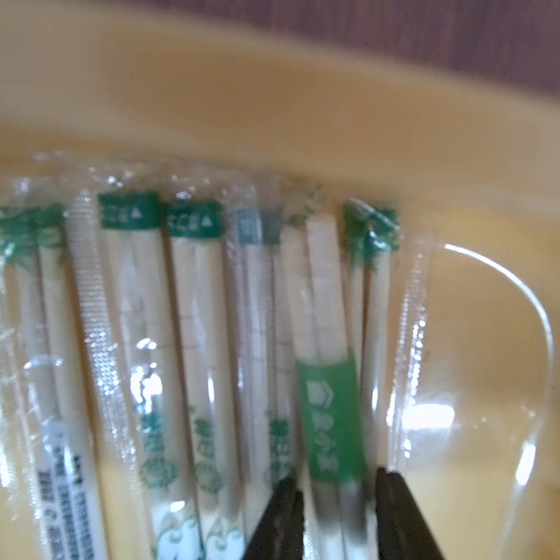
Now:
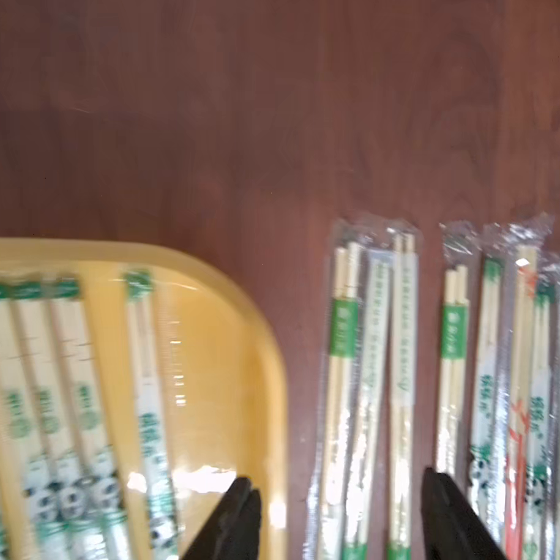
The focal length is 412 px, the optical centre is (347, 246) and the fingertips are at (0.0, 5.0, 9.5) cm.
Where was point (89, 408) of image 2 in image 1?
[277, 458]
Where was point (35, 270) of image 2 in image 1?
[219, 178]
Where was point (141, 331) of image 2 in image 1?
[367, 333]
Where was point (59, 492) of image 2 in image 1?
out of view
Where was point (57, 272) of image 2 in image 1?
[254, 188]
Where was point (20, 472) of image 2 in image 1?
[150, 539]
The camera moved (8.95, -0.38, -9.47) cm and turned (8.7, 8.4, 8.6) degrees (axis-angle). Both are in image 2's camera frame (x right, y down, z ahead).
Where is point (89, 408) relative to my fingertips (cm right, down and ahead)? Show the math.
In image 1: (277, 458)
Lens distortion: small
Without the rotation = (277, 458) rotated by (-8.7, -8.4, -8.6) degrees = (245, 568)
Parallax in y = 568 − 408 = 160 px
Pixels from centre = 568 − 246 = 322 px
Depth = (focal length × move down − pixels from centre × move ahead) ÷ parallax = (412 × (-0.38) − 322 × (-9.47)) ÷ 160 = (-156.56 − (-3049.34)) ÷ 160 = 2892.78 ÷ 160 = 18.1 cm
Right of the camera ≈ -11.4 cm
Down from the camera ≈ 6.7 cm
Offset = (right, down, depth) − fingertips = (-11.4, 6.7, 18.1) − (0.0, 5.0, 9.5) = (-11.4, 1.7, 8.6) cm
Between the fingers? no
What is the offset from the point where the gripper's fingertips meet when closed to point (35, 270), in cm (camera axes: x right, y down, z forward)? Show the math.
In image 1: (219, 178)
Lens distortion: small
Without the rotation = (219, 178) rotated by (-8.7, -8.4, -8.6) degrees = (146, 264)
Parallax in x = 146 − 35 = 111 px
Pixels from centre = 146 − 347 = -201 px
Depth = (focal length × move right − pixels from centre × move ahead) ÷ parallax = (412 × 8.95 − (-201) × (-9.47)) ÷ 111 = (3687.4 − 1903.47) ÷ 111 = 1783.93 ÷ 111 = 16.1 cm
Right of the camera = (x − centre x) × depth ÷ focal length = (35 − 347) × 16.1 ÷ 412 = -12.2 cm
Down from the camera = (y − centre y) × depth ÷ focal length = (270 − 246) × 16.1 ÷ 412 = 0.9 cm
Offset = (right, down, depth) − fingertips = (-12.2, 0.9, 16.1) − (0.0, 5.0, 9.5) = (-12.2, -4.1, 6.6) cm
Between the fingers? no
